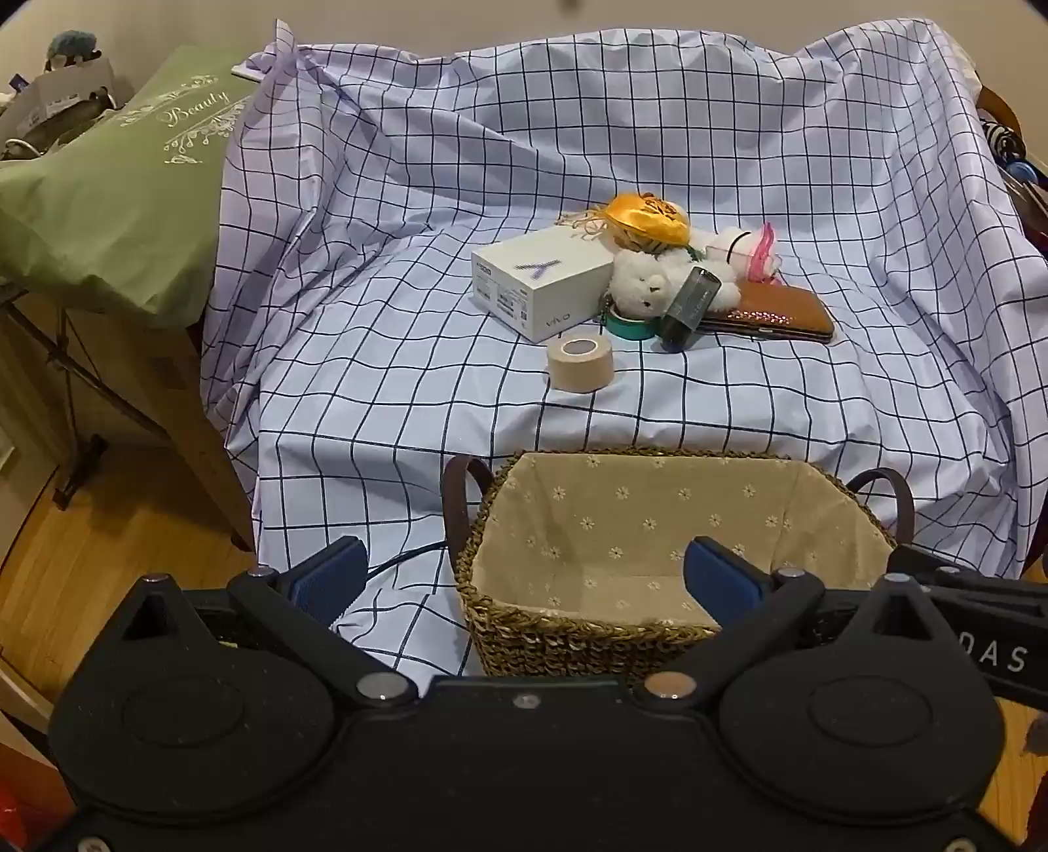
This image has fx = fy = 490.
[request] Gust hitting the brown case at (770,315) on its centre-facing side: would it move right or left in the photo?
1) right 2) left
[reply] 1
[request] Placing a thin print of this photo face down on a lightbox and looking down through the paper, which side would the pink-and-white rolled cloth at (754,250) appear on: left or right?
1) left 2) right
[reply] 1
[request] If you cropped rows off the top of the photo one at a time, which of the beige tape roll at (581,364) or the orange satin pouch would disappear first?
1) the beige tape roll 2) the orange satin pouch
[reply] 2
